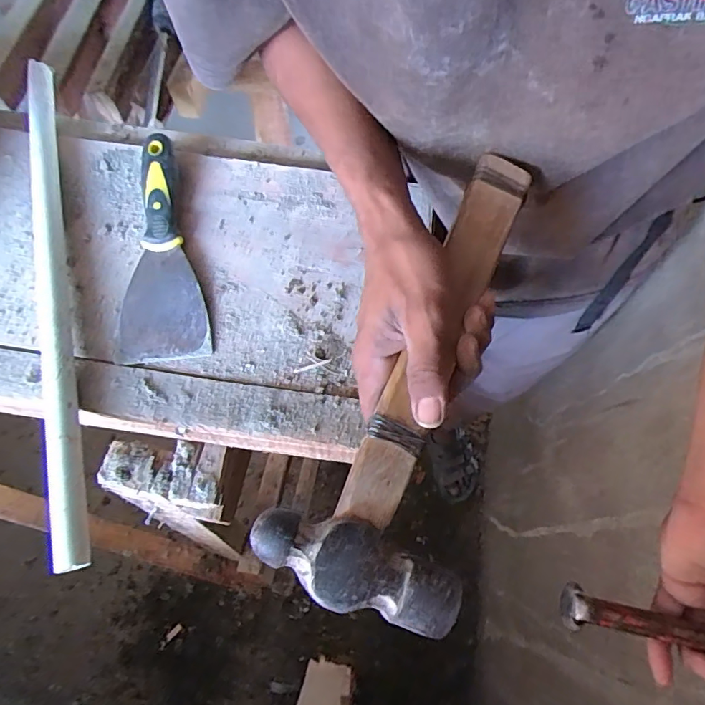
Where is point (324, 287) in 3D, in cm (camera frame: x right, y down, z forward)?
(-2.2, -5.3, 39.5)

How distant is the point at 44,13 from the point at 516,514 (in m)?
1.20

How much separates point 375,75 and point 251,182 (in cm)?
17.5

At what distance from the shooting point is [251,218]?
415 mm

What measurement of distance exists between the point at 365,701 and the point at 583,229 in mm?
1143

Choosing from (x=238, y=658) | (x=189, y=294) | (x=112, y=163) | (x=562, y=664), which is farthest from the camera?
(x=238, y=658)

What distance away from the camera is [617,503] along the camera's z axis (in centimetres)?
64.7

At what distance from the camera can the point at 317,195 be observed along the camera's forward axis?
1.394 ft

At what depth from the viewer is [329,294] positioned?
39.2cm

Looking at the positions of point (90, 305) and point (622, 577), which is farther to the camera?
point (622, 577)

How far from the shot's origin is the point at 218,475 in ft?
1.27

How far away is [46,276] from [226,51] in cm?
21.4

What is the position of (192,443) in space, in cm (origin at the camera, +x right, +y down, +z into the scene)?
(-13.0, 7.4, 39.4)

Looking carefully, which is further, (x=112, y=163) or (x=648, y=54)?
(x=112, y=163)

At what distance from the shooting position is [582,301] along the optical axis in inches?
21.30

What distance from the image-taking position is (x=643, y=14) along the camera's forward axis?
221mm

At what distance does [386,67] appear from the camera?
27.7 cm

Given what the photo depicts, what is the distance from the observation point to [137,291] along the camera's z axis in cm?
38.3

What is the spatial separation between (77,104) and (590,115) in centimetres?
71.3

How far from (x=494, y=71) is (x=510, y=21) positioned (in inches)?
1.33

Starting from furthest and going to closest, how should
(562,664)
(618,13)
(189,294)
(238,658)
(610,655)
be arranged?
(238,658), (562,664), (610,655), (189,294), (618,13)

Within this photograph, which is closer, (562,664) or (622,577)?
(622,577)

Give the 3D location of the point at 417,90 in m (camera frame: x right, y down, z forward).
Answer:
(0.037, -0.151, 0.280)
